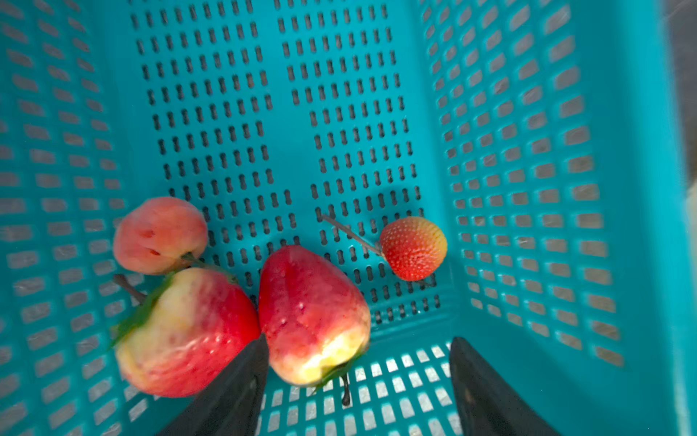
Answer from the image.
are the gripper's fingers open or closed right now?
open, fingers apart
Find the depth of the spot at pixel [643, 186]. Reply in plain English.
About 83 mm.
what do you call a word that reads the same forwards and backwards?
a palindrome
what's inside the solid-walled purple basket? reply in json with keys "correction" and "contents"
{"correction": "the basket is teal and has rows of holes, it isn't purple or solid-walled", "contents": "a few reddish fruits"}
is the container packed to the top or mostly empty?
it's mostly empty, with just a few items lying on the bottom.
Camera distance of the spot at pixel [277, 172]? Reply in plain English.
Roughly 164 mm from the viewpoint.
Ranking the spot at pixel [282, 294] and the spot at pixel [472, 338] by distance from the camera, which comes out farther? Reply in plain English.
The spot at pixel [472, 338], it's more distant.
